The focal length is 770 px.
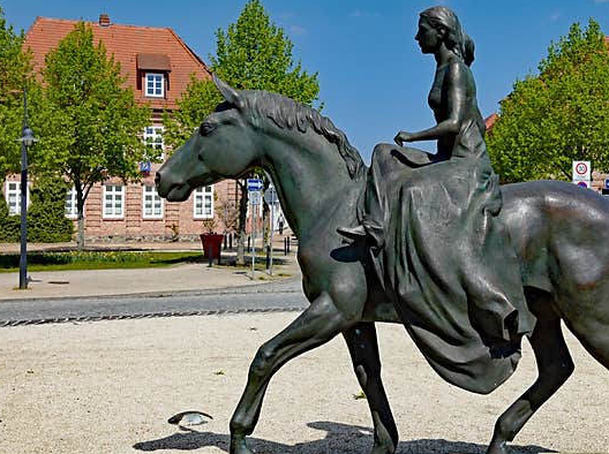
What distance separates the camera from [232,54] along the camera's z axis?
28.4 metres

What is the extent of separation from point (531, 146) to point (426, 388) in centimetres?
2585

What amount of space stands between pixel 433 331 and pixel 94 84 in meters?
31.5

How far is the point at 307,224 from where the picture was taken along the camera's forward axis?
441 centimetres

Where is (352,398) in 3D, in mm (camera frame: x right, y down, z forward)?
(467, 1663, 7480)

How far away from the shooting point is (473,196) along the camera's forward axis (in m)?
4.07

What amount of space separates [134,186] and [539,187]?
152ft

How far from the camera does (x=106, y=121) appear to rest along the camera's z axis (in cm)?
3253

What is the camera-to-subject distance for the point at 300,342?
4120 mm

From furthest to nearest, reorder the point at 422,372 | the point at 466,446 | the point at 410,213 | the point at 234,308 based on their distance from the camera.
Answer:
1. the point at 234,308
2. the point at 422,372
3. the point at 466,446
4. the point at 410,213

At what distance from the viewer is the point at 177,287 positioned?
68.0ft

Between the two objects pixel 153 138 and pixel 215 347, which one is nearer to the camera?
pixel 215 347

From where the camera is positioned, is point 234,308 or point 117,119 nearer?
point 234,308

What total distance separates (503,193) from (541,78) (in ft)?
106

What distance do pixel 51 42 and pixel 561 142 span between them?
115 ft

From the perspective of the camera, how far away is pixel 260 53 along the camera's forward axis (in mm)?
28503

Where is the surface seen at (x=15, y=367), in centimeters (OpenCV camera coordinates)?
(-338, 165, 948)

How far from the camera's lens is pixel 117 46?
52.9 metres

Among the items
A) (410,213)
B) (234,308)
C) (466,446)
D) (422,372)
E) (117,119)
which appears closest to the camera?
(410,213)

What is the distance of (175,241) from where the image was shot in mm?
49399

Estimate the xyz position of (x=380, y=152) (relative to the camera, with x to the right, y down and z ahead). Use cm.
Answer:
(43, -42, 435)

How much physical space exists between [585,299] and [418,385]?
418 centimetres

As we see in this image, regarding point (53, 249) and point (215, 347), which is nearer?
point (215, 347)
